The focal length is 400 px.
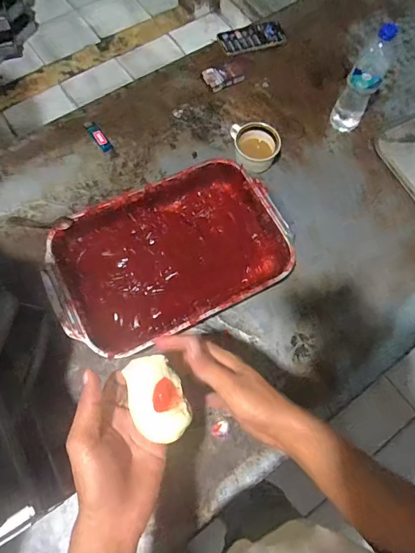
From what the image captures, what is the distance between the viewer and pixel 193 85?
0.920m

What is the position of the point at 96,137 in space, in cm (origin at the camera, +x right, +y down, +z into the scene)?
(-25.5, -31.8, 92.8)

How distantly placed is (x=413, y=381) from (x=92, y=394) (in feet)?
4.676

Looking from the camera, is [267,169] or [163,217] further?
[267,169]

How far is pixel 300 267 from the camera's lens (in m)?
0.785

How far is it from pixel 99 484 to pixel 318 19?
112.5 cm

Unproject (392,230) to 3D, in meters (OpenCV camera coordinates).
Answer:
(0.379, -0.095, 0.830)

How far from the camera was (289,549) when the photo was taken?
36.9cm

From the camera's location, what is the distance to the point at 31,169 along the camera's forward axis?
2.909 feet

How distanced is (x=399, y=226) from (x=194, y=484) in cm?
62.9

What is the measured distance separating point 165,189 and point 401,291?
0.493 m

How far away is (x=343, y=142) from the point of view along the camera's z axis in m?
0.901

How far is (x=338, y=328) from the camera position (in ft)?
2.464

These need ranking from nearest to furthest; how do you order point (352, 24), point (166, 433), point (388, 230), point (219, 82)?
1. point (166, 433)
2. point (388, 230)
3. point (219, 82)
4. point (352, 24)

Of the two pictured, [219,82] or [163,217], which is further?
[219,82]

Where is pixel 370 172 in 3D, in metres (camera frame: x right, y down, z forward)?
(0.355, -0.228, 0.882)

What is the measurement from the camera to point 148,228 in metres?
0.729

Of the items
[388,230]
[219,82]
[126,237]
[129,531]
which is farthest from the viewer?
[219,82]

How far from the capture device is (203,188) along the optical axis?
2.509 feet

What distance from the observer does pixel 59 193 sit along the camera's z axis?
840 mm

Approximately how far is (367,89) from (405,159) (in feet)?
0.589

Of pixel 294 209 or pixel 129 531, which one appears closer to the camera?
pixel 129 531

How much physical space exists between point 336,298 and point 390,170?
1.069ft
